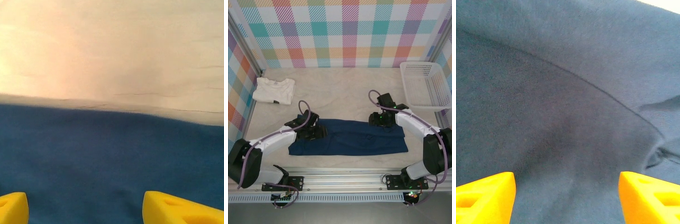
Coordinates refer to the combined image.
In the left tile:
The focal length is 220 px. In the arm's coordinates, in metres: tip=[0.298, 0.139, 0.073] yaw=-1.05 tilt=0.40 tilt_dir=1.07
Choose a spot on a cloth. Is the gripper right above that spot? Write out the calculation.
Cloth: pixel (83, 153)
Going straight down, the gripper lands at: (102, 162)
Gap right in the picture ≈ -0.013 m
Gap up in the picture ≈ 0.006 m
Picture right, in the arm's axes = (cos(yaw), sin(yaw)) = (cos(-1.05), sin(-1.05)) = (0.498, -0.867)
Picture up, in the arm's axes = (-sin(yaw), cos(yaw)) = (0.867, 0.498)
Move = gap right * picture right + gap up * picture up = -0.013 * (0.498, -0.867) + 0.006 * (0.867, 0.498) = (-0.001, 0.014) m
Target = tip + move = (0.298, 0.139) + (-0.001, 0.014) = (0.297, 0.153) m
Distance to move = sqrt((-0.001)^2 + 0.014^2) = 0.014 m
Lined up (within 0.02 m)? 0.014 < 0.02, so yes
